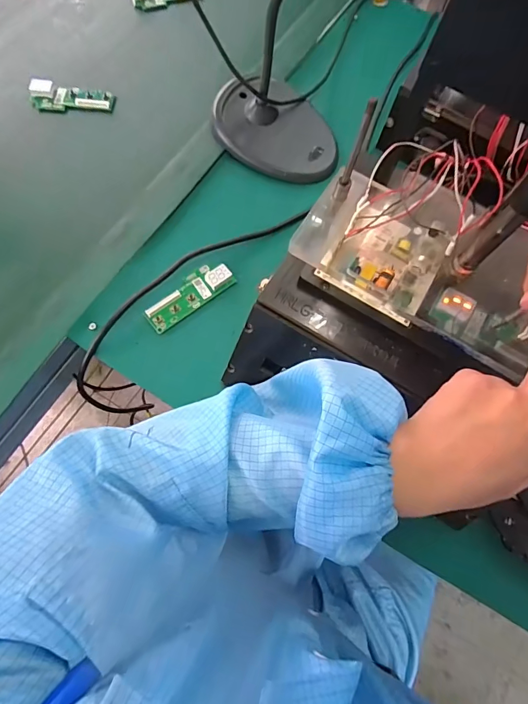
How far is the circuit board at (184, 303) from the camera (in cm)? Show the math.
Endpoints: (149, 324), (228, 268)
Real size: about 10.2 cm
Size in the image = sqrt((228 - 149)^2 + (324 - 268)^2) = 97 px
Focal length: about 400 px
Depth = focal length * real size / size in the image = 400 * 10.2 / 97 = 42.1 cm
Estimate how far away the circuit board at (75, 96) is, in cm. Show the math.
Endpoints: (28, 92), (115, 101)
Real size: about 11.0 cm
Size in the image = sqrt((115 - 28)^2 + (101 - 92)^2) = 87 px
Depth = focal length * real size / size in the image = 400 * 11.0 / 87 = 50.6 cm
